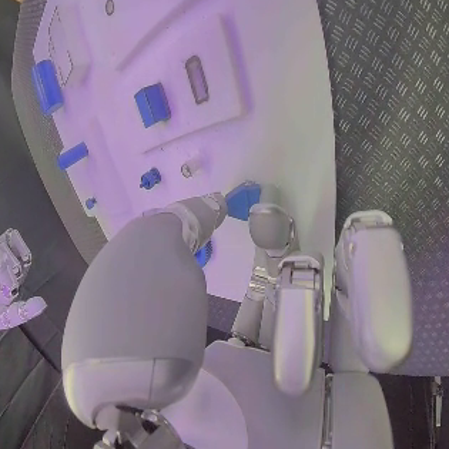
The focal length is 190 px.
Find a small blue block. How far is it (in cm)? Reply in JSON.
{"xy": [151, 103], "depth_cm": 10.9}
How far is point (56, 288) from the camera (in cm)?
64.1
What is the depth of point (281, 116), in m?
0.10
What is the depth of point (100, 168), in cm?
19.3
